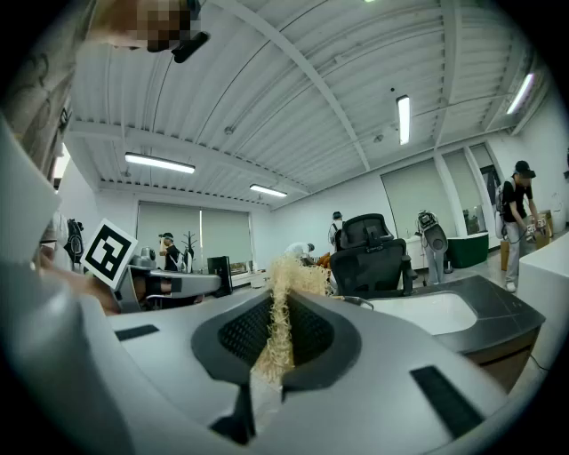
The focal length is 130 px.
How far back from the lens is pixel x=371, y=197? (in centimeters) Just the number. 317.2
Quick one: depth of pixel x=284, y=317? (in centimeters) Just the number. 9.2
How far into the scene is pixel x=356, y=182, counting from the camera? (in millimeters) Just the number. 3406
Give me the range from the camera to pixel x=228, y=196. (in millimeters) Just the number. 4077
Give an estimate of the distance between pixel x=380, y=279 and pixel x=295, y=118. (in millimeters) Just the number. 2221
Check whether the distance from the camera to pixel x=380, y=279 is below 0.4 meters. No
